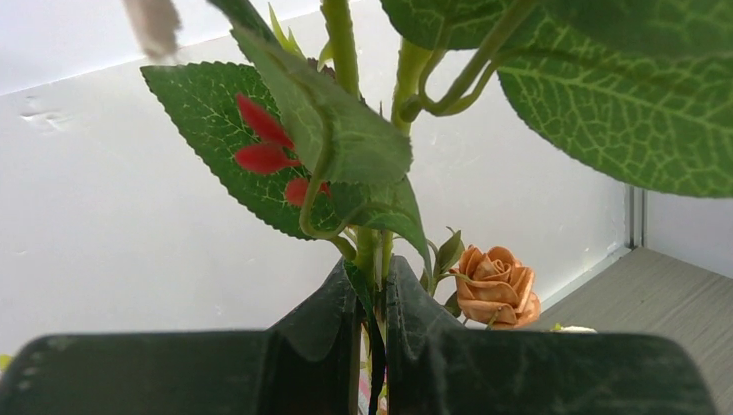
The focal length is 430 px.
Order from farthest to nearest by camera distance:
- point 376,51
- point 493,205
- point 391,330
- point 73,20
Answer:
1. point 493,205
2. point 376,51
3. point 73,20
4. point 391,330

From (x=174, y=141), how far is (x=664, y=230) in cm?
88.3

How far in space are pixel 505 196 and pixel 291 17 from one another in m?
0.423

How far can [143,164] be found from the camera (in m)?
0.454

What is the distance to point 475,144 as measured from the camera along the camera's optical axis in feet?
2.108

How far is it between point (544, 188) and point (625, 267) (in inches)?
10.38

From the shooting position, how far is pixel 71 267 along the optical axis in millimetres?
448

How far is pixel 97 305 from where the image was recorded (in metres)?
0.469

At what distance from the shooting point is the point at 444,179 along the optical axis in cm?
63.3

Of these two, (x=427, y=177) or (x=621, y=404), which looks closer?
(x=621, y=404)

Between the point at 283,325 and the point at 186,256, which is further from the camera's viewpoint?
the point at 186,256

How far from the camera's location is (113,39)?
416 mm

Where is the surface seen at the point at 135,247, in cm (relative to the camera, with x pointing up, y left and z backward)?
(-4.3, 24.9, -47.1)

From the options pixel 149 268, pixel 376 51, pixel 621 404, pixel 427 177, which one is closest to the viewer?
pixel 621 404

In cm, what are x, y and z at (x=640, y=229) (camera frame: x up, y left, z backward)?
(-4.6, -56.8, -87.1)

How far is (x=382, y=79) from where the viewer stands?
1.781ft

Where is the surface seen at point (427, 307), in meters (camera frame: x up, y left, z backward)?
(-0.022, -0.014, -0.095)

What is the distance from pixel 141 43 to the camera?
1.401 ft

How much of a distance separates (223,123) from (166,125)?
396 millimetres

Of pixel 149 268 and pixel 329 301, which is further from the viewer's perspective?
pixel 149 268

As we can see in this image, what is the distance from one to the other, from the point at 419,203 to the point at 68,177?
1.377ft

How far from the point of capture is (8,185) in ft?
1.337

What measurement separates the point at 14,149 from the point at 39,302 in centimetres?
15.6
